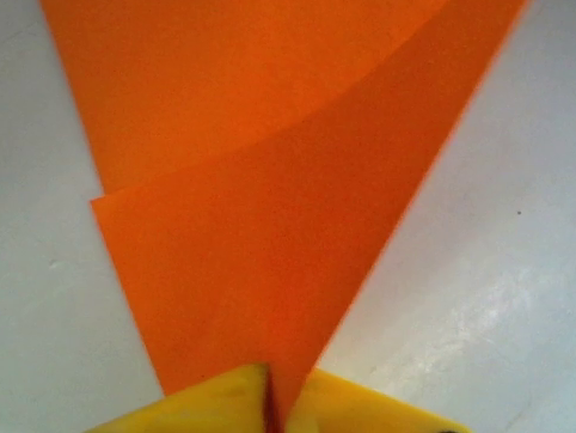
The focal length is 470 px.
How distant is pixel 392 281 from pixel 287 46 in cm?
5.4

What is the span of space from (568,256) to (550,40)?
4.8 cm

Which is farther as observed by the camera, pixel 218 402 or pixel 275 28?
pixel 275 28

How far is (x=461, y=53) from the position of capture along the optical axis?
10.2cm

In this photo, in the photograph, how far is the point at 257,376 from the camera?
8.4 centimetres

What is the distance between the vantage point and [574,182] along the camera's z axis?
0.11 meters

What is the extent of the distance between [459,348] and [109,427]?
72 millimetres

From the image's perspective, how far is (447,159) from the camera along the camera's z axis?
10.2cm

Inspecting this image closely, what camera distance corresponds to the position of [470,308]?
0.338 feet

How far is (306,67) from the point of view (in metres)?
0.10

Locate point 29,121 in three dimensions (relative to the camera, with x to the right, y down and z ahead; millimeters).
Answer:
(-52, -19, 91)

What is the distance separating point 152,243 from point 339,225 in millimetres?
38

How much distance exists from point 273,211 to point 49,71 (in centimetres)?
5.3

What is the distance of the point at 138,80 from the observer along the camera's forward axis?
0.09 meters

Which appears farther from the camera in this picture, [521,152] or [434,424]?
[521,152]

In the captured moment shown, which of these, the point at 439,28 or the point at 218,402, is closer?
the point at 218,402

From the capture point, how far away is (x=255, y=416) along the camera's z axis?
0.232 ft

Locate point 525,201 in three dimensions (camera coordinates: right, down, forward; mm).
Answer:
(52, -3, 105)

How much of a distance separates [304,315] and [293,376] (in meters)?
0.01

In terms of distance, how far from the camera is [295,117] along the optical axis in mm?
96

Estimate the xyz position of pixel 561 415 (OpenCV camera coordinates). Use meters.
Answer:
(0.060, 0.044, 0.106)
